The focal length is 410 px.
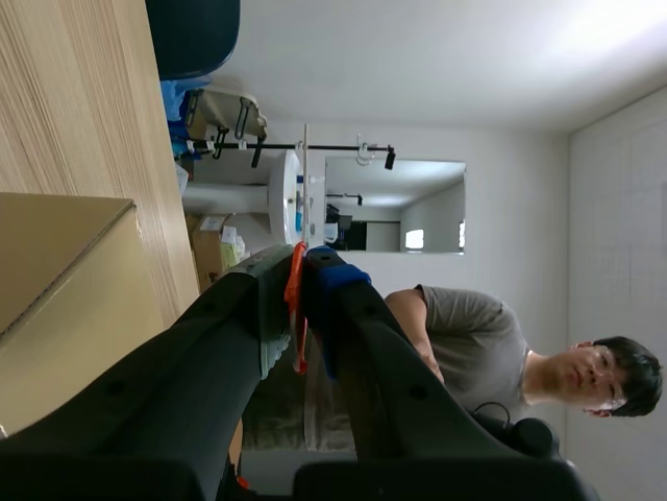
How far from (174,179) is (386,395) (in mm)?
496

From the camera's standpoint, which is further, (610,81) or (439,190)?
(439,190)

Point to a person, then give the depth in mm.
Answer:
[474,350], 974 mm

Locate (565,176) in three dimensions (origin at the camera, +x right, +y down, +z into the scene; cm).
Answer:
(133.9, -42.2, 240.1)

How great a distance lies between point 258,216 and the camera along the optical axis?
233.7 cm

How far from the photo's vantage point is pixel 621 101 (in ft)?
6.378

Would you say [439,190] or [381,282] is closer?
[381,282]

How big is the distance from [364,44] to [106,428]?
5.622 feet

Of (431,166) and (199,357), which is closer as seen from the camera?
(199,357)

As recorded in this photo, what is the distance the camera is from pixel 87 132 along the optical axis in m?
0.313

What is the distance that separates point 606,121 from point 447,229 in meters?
1.007

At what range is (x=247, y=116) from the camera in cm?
191.0

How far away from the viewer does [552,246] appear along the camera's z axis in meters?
2.399

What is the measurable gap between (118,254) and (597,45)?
1.863m

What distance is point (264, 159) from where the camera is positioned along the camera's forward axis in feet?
7.658

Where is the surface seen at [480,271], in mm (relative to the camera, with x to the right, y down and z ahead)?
(836, 141, 2414)

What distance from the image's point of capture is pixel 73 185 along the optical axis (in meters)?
0.299

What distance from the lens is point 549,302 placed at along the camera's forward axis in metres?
2.396
